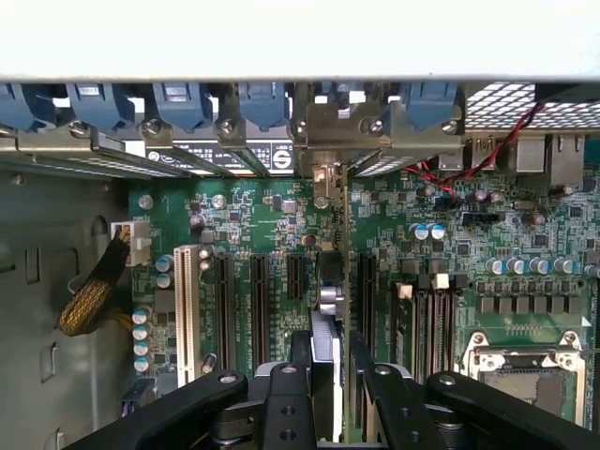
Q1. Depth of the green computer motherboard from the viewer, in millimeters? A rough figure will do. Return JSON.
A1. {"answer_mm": 215}

